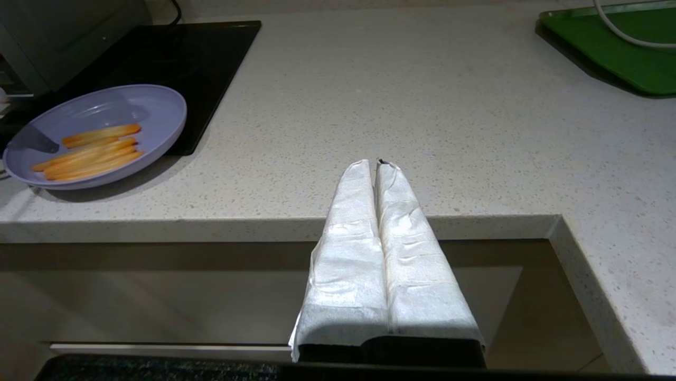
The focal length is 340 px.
whats closer to the camera point (622, 266) or point (78, 213) point (622, 266)
whats closer to the camera point (582, 173) or point (639, 277) point (639, 277)
whats closer to the camera point (532, 145) or point (437, 220) point (437, 220)
Tell me the distance between point (532, 145) and point (125, 27). (in centimeters) Leave out the unit. 66.7
